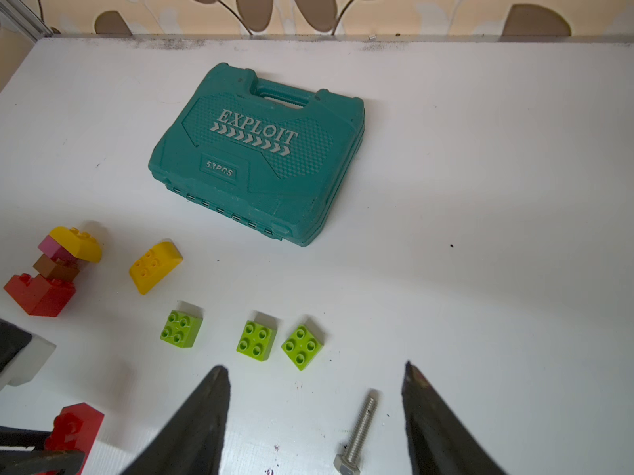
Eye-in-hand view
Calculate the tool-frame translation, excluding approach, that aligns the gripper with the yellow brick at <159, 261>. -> Left 7.9 inches, then down 3.7 inches
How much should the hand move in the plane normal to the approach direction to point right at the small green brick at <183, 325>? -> Left 6.1 inches, then down 5.4 inches
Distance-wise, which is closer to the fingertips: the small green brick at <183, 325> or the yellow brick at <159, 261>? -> The small green brick
